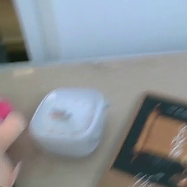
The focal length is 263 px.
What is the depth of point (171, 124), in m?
0.37
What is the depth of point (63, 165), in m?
0.34
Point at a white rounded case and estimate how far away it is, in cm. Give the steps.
Location: (67, 121)
Opposite edges: (32, 117), (104, 125)
Size in pixels = √((104 - 32)² + (125 - 117)²) = 72 px
True size ≈ 9.4 cm
Distance = focal length · true size / size in pixels = 263 · 9.4 / 72 = 34.3 cm
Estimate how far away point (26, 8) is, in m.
0.48
